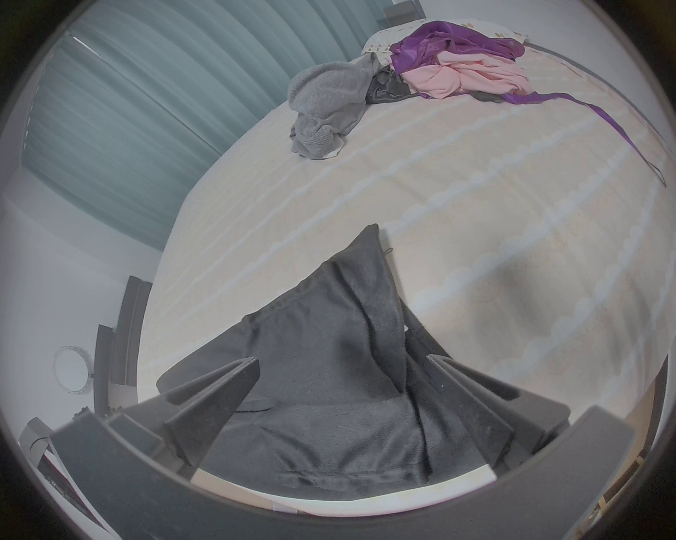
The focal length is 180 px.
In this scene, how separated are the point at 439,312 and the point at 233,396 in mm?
141

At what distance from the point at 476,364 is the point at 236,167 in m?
0.783

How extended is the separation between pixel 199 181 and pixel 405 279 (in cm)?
148.6

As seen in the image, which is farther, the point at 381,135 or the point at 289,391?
the point at 381,135

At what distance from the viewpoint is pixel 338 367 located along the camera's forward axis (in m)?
0.132

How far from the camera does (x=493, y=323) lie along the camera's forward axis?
0.341 ft

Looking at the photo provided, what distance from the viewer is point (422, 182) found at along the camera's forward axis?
0.173 m

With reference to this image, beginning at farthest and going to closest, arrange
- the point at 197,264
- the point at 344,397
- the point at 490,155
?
the point at 197,264 → the point at 490,155 → the point at 344,397

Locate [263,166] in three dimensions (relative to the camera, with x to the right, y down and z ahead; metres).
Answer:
(-0.186, -0.261, 0.403)

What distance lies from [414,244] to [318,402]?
0.158 m

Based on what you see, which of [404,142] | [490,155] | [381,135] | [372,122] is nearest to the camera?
[490,155]

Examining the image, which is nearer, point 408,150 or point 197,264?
point 408,150

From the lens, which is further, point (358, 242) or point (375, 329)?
point (358, 242)

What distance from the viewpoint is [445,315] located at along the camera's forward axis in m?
0.123

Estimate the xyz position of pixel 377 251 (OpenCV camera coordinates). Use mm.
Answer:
(35, -16, 154)

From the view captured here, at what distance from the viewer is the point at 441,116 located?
7.67 inches

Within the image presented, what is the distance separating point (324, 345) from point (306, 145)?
29.1 centimetres

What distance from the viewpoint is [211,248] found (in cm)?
37.3

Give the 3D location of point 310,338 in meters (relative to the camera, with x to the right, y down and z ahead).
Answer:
(-0.023, 0.059, 0.150)

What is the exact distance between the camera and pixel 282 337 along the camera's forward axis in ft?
0.543

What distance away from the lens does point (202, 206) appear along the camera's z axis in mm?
593

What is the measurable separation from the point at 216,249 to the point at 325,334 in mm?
342

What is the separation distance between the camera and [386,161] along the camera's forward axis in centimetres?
20.9
